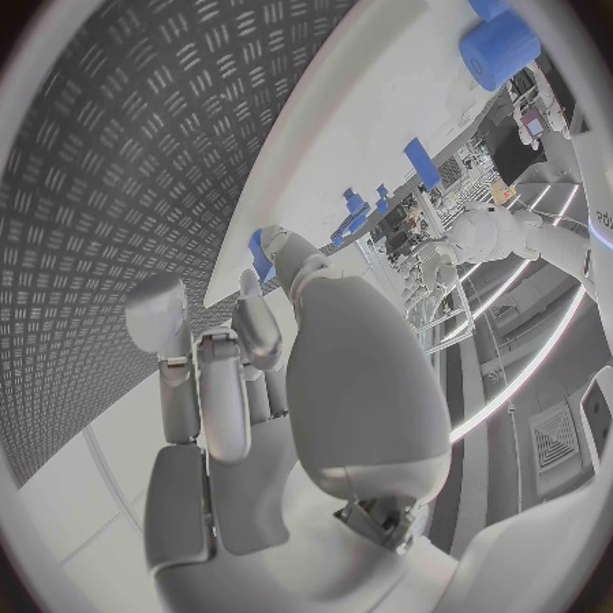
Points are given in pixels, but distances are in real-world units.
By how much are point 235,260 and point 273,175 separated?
0.07 metres

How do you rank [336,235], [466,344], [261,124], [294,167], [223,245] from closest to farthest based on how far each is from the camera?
[261,124]
[294,167]
[223,245]
[336,235]
[466,344]

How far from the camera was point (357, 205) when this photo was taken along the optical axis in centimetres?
12.8

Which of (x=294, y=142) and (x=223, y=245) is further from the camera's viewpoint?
(x=223, y=245)

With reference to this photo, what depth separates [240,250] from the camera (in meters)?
0.13

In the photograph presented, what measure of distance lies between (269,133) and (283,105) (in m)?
0.01

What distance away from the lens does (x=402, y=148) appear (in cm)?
12.2

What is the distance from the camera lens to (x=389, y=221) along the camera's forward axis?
5.643 ft

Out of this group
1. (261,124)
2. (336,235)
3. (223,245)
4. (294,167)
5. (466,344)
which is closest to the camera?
(261,124)

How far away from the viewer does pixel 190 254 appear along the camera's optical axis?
0.10 metres

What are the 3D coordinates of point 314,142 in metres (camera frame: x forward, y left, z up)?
(0.073, -0.004, 0.061)

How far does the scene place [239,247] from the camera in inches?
4.87

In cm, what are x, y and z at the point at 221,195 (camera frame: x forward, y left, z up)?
(8.4, 4.4, 4.6)

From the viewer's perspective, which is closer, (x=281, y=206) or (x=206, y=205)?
(x=206, y=205)

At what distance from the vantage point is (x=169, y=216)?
0.07 metres

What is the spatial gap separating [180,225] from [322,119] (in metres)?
0.08

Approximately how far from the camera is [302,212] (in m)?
0.14

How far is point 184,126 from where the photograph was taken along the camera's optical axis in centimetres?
4.2

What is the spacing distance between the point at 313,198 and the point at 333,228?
0.509 ft

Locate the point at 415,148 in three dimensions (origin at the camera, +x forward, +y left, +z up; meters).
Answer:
(0.118, -0.092, 0.107)

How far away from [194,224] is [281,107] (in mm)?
65

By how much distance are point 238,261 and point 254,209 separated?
0.05 metres

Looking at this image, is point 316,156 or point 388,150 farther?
point 388,150
